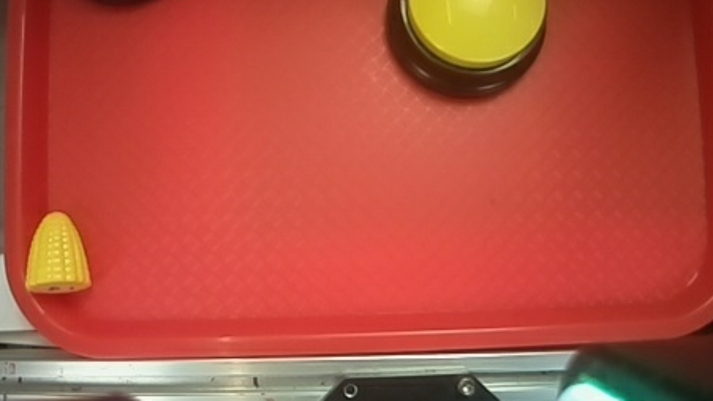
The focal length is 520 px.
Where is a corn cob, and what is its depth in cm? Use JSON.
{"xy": [59, 254], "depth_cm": 29.7}
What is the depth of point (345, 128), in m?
0.324
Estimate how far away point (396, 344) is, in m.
0.302
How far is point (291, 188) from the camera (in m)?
0.322
